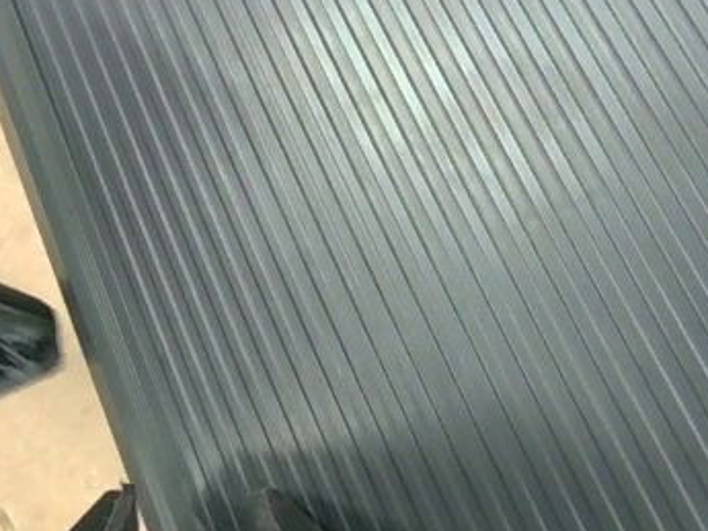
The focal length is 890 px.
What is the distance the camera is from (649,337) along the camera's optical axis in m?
0.126

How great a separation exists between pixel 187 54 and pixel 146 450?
0.239ft

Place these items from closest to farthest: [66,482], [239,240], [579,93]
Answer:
1. [579,93]
2. [239,240]
3. [66,482]

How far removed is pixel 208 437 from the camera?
0.154 metres

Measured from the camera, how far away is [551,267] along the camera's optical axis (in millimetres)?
132

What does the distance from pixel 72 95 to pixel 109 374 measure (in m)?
0.056

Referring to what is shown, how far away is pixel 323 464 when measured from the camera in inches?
5.70

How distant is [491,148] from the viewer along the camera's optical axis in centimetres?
13.7

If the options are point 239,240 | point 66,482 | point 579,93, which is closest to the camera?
point 579,93

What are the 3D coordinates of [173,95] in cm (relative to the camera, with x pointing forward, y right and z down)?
(16.2, -3.4, -3.1)

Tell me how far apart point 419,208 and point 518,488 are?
4.4 cm

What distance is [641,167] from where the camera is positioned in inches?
5.04

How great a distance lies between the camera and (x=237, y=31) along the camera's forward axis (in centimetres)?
15.7

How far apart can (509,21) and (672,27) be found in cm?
2.2

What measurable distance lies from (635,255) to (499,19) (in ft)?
0.132

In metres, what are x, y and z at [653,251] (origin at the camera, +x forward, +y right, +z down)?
(0.126, 0.039, -0.002)

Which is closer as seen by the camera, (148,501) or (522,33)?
(522,33)

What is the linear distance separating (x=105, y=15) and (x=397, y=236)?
7.6 centimetres

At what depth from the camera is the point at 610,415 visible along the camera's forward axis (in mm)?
128

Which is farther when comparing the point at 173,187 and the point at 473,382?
the point at 173,187

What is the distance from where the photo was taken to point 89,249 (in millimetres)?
168

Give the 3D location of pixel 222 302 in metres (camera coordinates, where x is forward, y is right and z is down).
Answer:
(0.155, -0.023, 0.006)

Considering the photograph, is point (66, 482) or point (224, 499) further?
point (66, 482)
